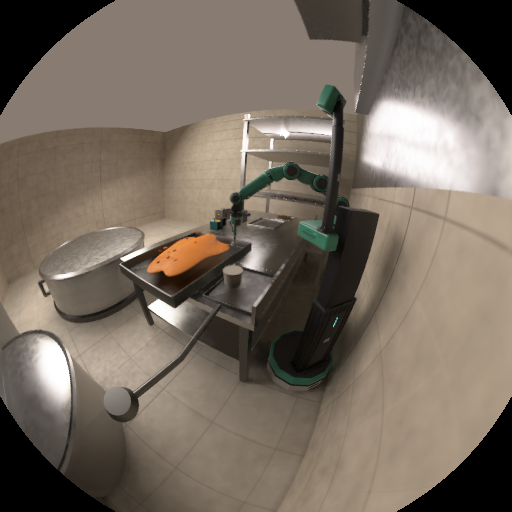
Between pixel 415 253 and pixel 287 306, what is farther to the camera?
pixel 287 306

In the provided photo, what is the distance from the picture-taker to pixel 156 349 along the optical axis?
1.388 metres

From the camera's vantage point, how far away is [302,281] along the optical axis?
2.789m

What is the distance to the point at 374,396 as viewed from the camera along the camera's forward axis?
1.395 feet

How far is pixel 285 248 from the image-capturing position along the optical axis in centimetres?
174.5

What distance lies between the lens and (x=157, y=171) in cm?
531.4

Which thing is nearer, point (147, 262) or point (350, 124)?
point (147, 262)

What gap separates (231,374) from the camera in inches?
50.63

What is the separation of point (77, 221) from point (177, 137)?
4298mm

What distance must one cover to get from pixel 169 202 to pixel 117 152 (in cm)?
283.0

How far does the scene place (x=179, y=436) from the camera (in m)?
0.686

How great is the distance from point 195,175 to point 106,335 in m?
5.115

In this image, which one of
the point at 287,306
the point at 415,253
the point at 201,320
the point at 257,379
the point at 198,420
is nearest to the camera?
the point at 415,253

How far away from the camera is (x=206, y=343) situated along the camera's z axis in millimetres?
1300

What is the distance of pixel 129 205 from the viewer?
4.695 meters

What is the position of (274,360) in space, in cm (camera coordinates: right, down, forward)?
(14.6, 82.2, 121.1)

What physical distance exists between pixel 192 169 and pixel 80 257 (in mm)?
4513

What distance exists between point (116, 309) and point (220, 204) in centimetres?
410.9

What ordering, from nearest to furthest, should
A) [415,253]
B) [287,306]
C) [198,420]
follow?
[415,253] → [198,420] → [287,306]

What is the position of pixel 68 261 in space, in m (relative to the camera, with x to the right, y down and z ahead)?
(-2.516, 0.074, 1.389)

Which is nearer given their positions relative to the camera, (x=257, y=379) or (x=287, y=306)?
(x=257, y=379)

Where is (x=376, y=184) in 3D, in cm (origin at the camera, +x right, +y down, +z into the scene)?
(114.1, -67.7, 129.8)

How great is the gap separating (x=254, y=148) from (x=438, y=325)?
190.49 inches
